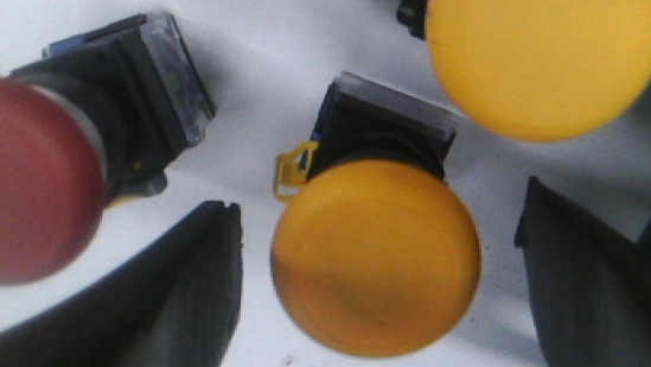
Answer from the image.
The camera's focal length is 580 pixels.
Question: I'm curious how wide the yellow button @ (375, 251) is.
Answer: 3.8 cm.

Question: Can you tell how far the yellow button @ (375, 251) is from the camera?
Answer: 10.3 cm.

